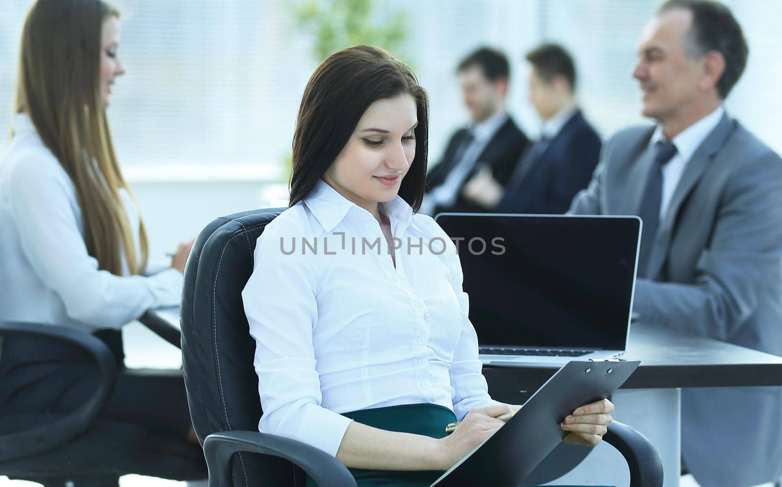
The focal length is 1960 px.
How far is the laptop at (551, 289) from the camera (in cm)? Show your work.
Opposite edges: (437, 222), (640, 222)
Actual span ~ 36.3 cm
Span in the image = 640 - 437 = 203 px
Depth = focal length * actual span / span in the image = 1960 * 36.3 / 203 = 350.5 cm
